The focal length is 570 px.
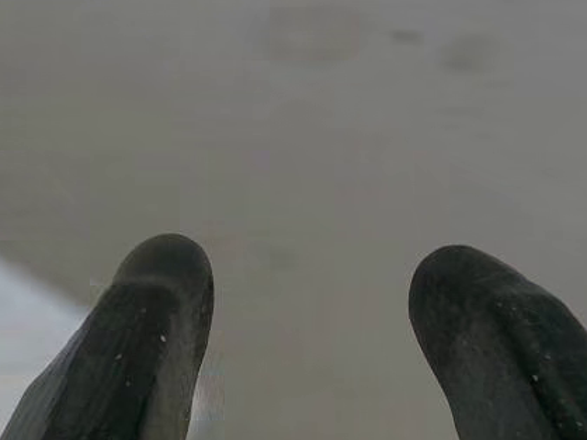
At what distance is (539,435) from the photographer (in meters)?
0.063

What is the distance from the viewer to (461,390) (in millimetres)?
85

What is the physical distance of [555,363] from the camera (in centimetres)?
6.6

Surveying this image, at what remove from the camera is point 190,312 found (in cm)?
8.1

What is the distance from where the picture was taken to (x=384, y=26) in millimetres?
355

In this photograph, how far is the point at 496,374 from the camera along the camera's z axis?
0.073m

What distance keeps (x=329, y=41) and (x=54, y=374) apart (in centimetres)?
33.8

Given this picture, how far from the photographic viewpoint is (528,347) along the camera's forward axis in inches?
2.70

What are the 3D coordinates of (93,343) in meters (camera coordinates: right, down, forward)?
(-0.023, 0.014, 0.064)

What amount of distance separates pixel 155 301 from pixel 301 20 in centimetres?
33.1

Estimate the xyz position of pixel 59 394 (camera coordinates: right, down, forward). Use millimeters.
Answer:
(-25, 18, 60)

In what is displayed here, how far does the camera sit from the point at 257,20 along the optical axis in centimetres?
38.2

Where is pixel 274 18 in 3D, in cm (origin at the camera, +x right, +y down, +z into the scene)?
(-1.2, -13.4, 37.8)

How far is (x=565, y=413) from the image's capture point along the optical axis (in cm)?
6.1

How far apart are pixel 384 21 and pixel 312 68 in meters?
0.055

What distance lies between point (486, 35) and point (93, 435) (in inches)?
13.21
